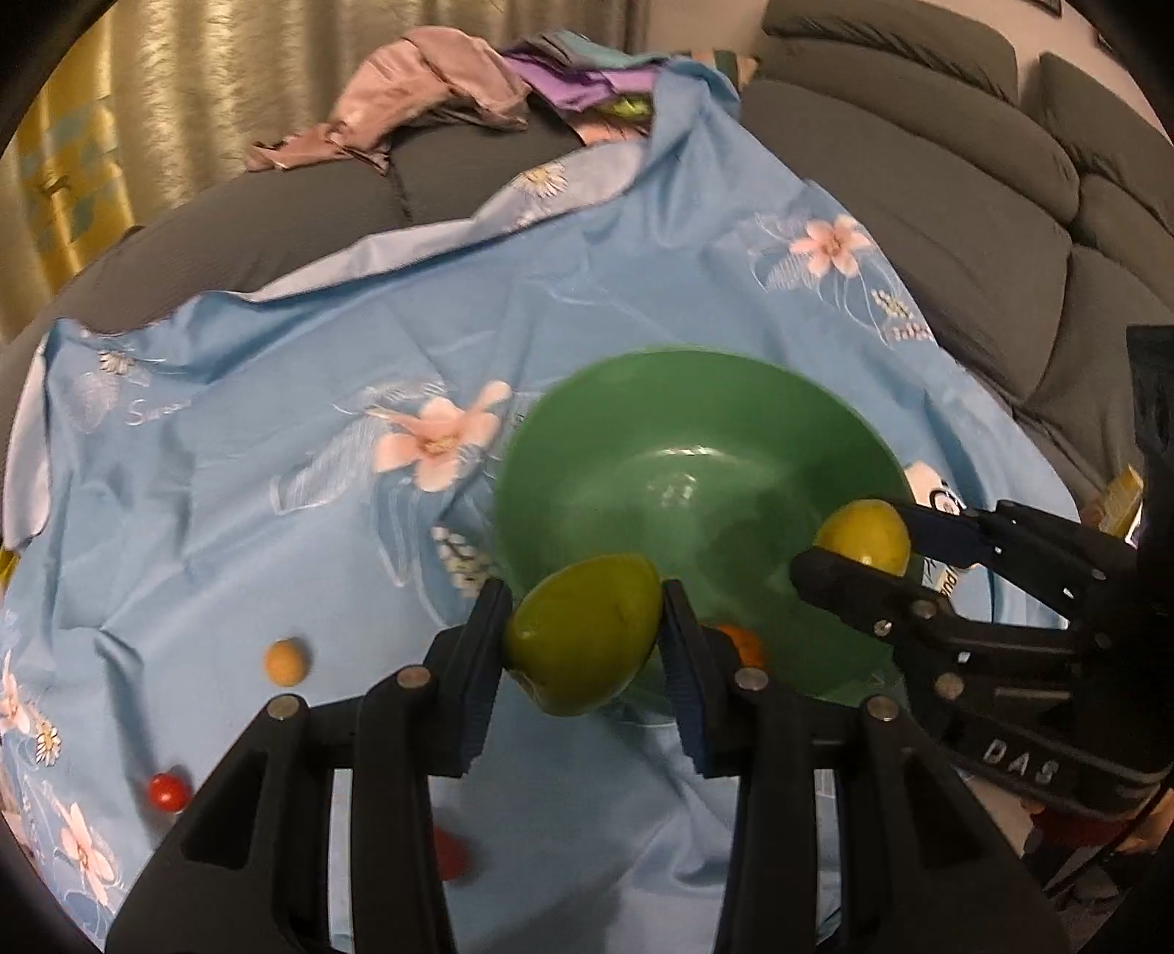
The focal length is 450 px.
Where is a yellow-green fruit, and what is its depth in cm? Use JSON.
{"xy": [580, 637], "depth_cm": 9.1}
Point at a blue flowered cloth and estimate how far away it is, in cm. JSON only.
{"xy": [238, 475], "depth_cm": 27.0}
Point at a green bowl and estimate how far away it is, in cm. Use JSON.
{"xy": [711, 465], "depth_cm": 28.5}
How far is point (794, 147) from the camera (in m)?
0.505
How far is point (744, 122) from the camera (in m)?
0.524
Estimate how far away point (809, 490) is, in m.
0.258
